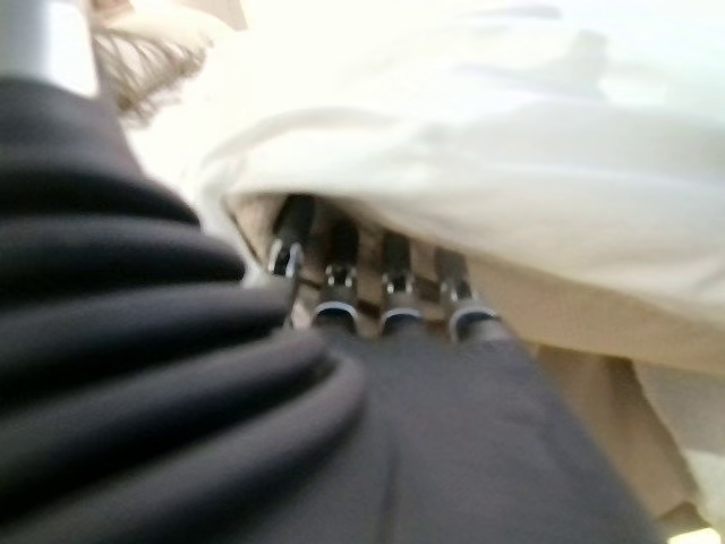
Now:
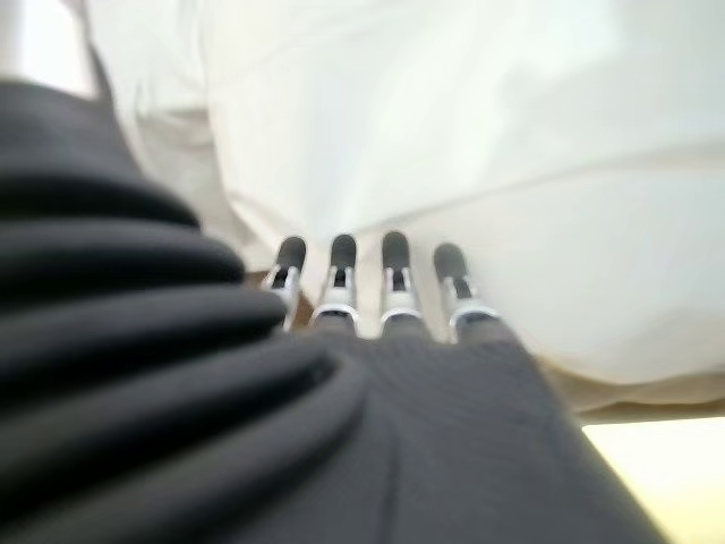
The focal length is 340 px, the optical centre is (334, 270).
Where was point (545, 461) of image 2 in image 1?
on the gripper
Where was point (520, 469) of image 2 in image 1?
on the gripper
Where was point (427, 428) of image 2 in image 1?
on the gripper
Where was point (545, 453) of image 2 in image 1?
on the gripper
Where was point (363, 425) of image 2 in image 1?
on the gripper
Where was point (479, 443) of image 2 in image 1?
on the gripper
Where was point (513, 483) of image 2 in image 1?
on the gripper
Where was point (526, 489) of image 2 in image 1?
on the gripper
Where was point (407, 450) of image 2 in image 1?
on the gripper
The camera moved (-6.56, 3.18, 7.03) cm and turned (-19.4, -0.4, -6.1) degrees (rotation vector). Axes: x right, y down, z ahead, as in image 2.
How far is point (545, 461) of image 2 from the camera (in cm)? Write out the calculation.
Same point in image 1: it moves with the camera, so can't triangulate
Depth ~ 5.3 cm
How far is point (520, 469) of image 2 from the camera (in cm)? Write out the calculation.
Same point in image 1: it moves with the camera, so can't triangulate
Depth ~ 5.1 cm
